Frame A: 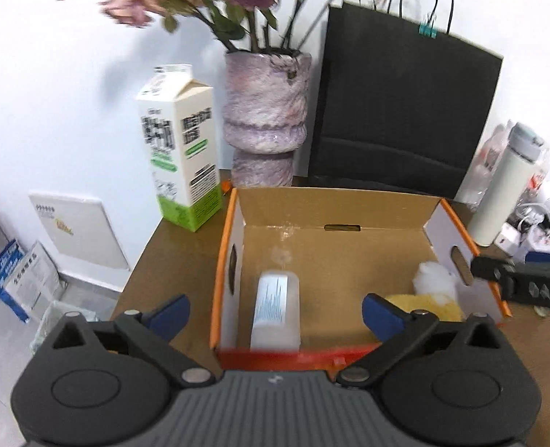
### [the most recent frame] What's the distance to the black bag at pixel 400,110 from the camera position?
about 323 mm

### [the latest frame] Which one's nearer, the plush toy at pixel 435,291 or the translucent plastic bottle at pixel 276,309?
the translucent plastic bottle

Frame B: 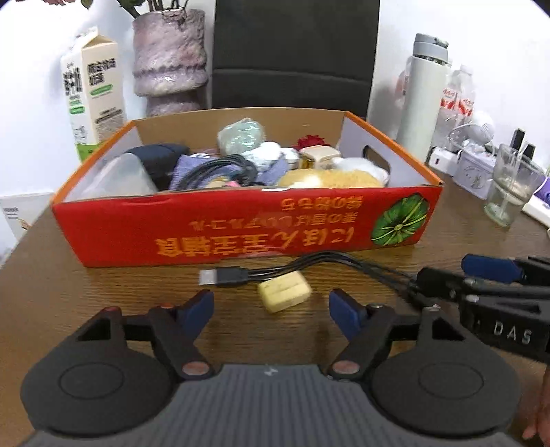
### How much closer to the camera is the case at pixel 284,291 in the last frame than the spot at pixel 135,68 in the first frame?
249 mm

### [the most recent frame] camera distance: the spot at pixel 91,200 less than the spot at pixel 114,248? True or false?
true

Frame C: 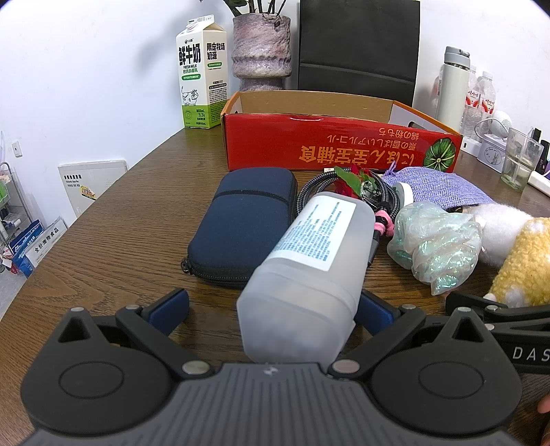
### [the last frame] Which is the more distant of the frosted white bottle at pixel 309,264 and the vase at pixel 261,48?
the vase

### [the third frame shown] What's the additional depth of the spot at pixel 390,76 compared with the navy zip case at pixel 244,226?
about 257 mm

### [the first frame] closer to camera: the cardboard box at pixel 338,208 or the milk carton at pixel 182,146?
the milk carton

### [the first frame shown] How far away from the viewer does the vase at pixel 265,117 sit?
about 343 mm

